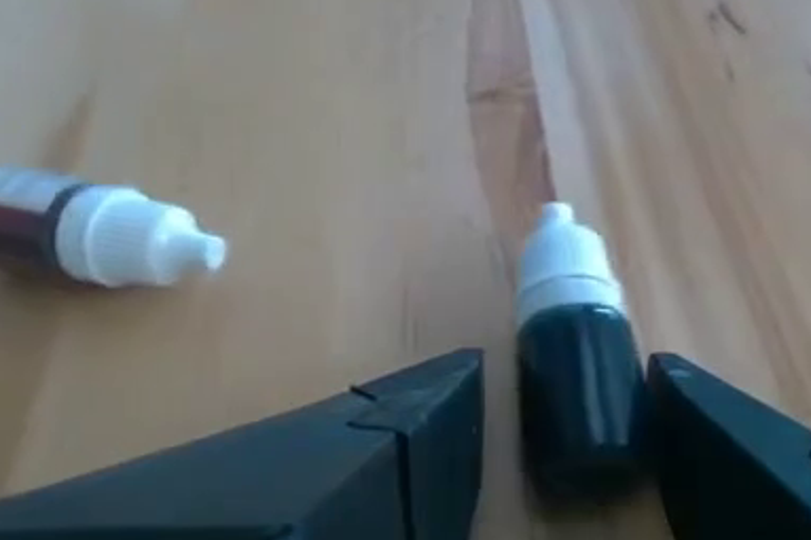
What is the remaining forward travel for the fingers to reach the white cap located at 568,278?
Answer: 0.3 inches
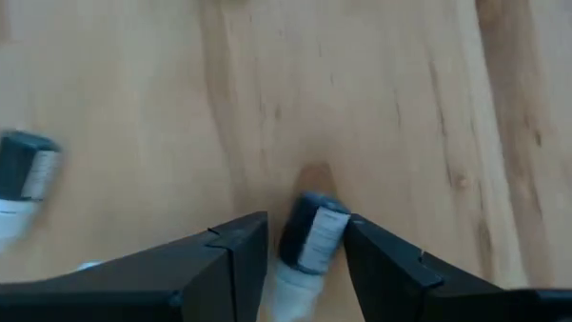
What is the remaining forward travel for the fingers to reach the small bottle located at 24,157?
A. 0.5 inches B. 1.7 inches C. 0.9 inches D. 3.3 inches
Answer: A. 0.5 inches
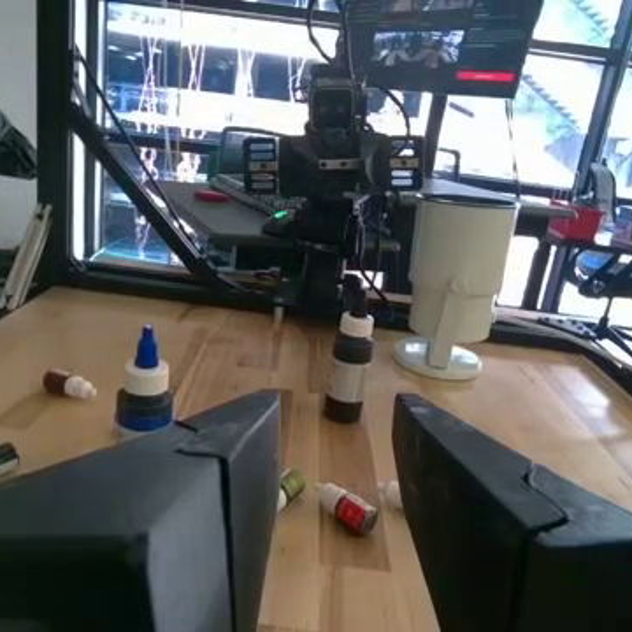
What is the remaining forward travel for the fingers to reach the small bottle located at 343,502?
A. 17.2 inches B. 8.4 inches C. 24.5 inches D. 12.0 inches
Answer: B. 8.4 inches
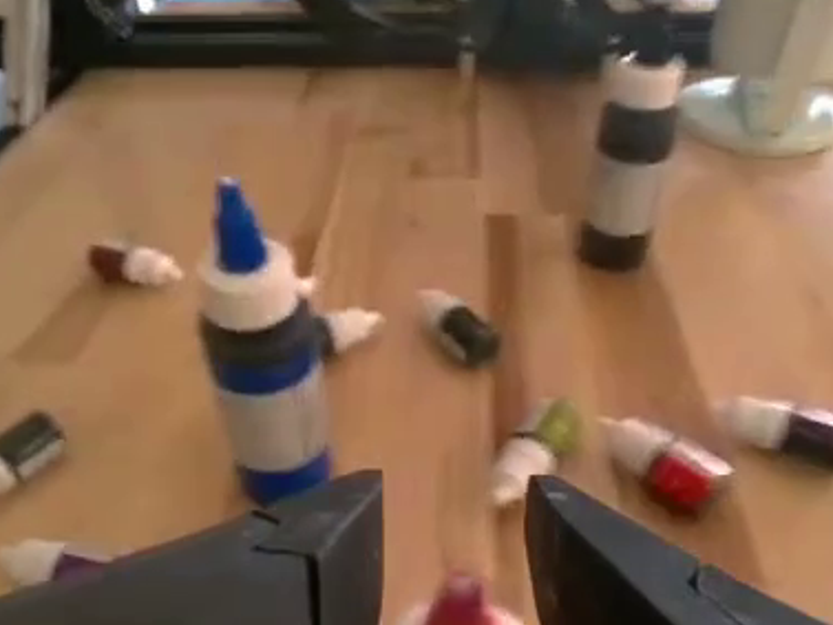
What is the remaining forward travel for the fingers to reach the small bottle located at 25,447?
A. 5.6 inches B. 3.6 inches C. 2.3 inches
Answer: A. 5.6 inches
